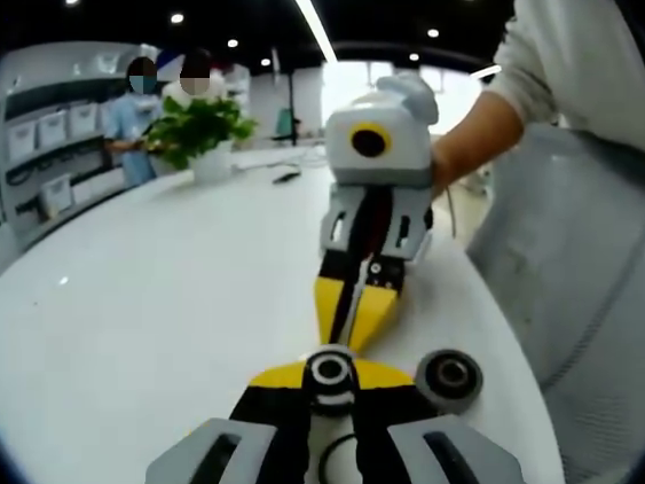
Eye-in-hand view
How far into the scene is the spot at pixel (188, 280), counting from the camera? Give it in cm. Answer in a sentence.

The distance between the lens and the spot at pixel (188, 280) is 22.9 centimetres.

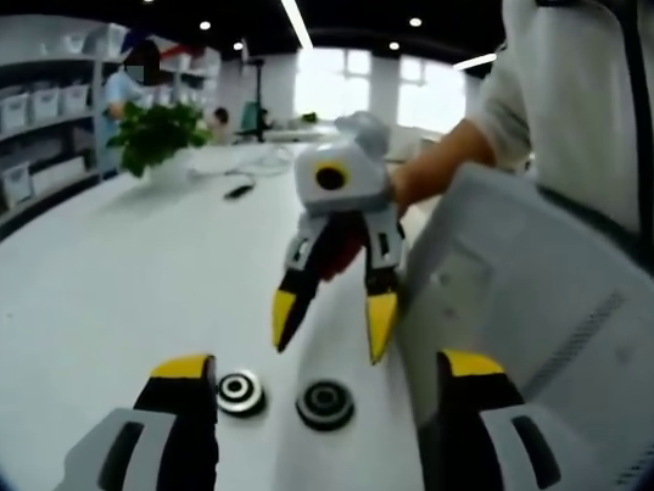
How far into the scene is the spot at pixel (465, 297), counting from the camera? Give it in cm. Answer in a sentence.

The distance between the lens and the spot at pixel (465, 297) is 22.8 centimetres.

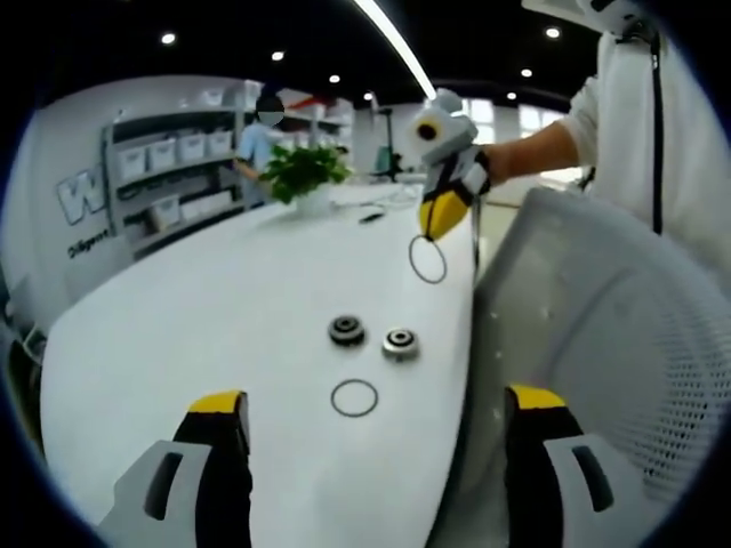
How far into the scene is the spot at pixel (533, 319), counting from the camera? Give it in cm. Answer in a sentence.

The distance between the lens and the spot at pixel (533, 319) is 21.3 centimetres.

